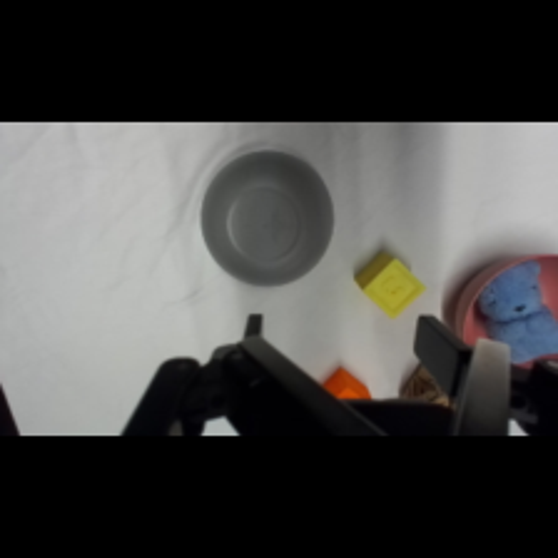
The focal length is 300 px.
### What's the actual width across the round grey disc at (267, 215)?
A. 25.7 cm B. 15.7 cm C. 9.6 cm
B.

